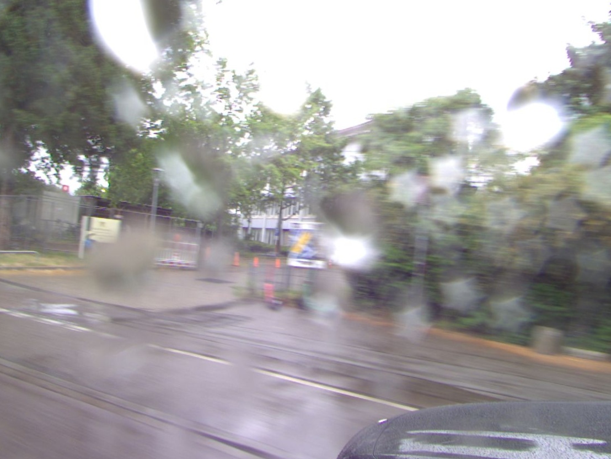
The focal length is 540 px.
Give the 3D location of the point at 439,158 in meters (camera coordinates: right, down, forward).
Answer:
(3.06, -1.55, 12.79)

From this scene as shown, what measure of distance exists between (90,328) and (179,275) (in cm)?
1118

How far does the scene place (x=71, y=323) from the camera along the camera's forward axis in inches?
341

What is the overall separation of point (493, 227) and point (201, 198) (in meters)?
24.3

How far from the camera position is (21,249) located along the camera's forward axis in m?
18.2

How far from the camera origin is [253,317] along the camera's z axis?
36.7 ft

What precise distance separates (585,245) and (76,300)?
1015cm

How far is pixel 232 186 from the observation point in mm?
31382

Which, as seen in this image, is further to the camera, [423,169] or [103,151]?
[103,151]

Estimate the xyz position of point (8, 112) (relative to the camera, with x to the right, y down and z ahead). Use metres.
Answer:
(-9.27, -3.49, 16.80)

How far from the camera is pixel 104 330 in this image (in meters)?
8.33

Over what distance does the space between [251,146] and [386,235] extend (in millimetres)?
26321

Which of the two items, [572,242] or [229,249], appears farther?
[229,249]

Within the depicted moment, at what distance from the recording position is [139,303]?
12.2 m

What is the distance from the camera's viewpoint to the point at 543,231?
32.1 ft

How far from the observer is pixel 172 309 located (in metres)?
11.6

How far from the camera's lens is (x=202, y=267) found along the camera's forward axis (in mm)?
24684

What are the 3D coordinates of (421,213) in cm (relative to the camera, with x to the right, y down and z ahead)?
(243, -31, 1168)

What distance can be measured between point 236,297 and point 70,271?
624 centimetres

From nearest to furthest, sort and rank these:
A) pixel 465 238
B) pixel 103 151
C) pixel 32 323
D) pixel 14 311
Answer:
1. pixel 32 323
2. pixel 14 311
3. pixel 465 238
4. pixel 103 151

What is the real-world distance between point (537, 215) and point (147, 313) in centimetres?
763

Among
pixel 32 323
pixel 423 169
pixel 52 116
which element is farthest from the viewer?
pixel 52 116

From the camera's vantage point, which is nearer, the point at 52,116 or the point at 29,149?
the point at 52,116
